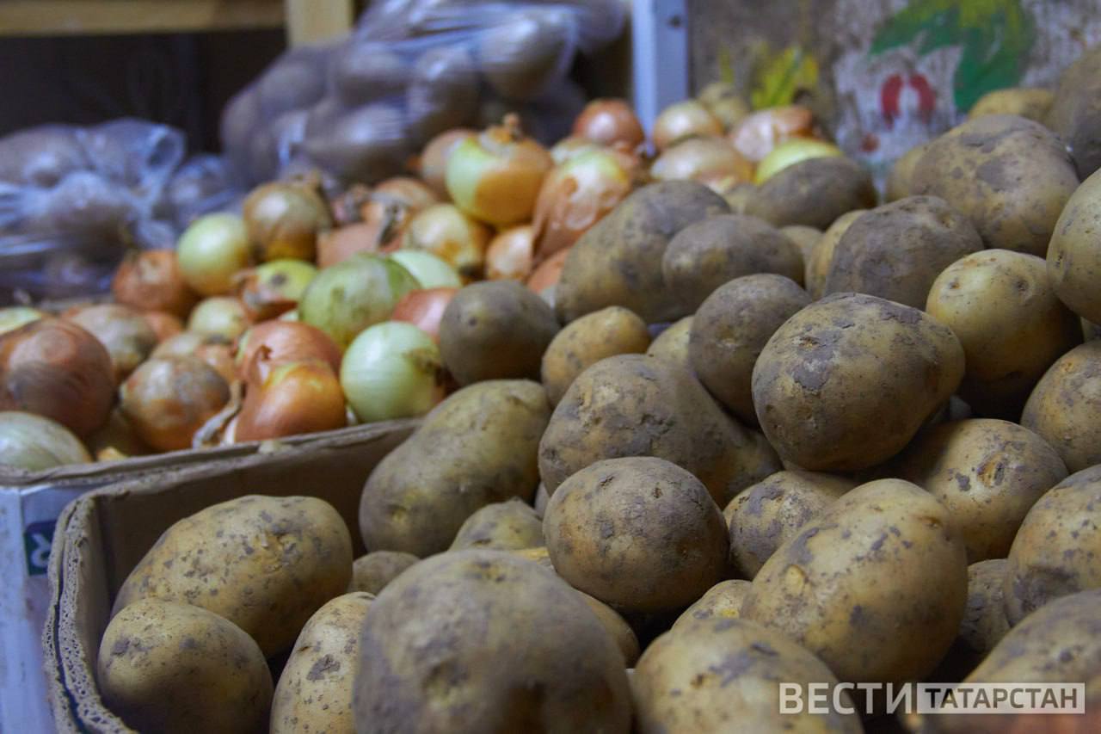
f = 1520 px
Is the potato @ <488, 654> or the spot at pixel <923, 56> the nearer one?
The potato @ <488, 654>.

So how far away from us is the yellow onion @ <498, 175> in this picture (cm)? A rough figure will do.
That's 97 cm.

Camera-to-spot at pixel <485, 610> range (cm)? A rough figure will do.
I'd estimate 49 cm.

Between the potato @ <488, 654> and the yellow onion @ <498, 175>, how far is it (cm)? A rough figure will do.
53 cm

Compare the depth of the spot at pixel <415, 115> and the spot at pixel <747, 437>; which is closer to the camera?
Looks like the spot at pixel <747, 437>.

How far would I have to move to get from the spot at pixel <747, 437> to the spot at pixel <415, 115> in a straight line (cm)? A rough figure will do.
Roughly 54 cm in a straight line.

